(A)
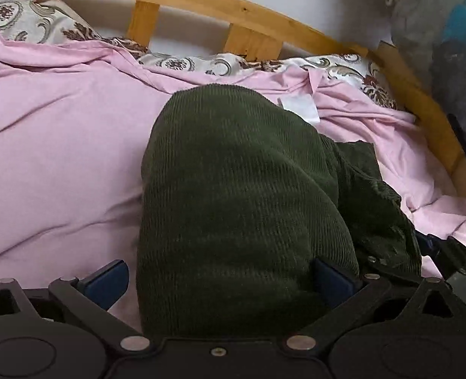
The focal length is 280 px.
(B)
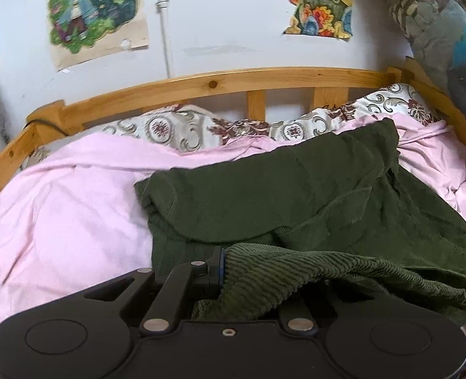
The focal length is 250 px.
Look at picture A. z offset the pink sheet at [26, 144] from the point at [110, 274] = 4.2 inches
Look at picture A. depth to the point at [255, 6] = 19.1 inches
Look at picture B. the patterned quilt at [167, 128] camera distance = 20.3 inches
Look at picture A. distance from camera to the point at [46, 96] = 10.8 inches
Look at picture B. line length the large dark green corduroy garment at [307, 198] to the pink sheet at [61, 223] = 14.2 inches
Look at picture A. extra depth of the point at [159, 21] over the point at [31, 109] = 8.9 inches
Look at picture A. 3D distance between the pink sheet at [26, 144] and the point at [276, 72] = 16.7 inches
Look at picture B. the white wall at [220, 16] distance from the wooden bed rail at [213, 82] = 7.4 inches
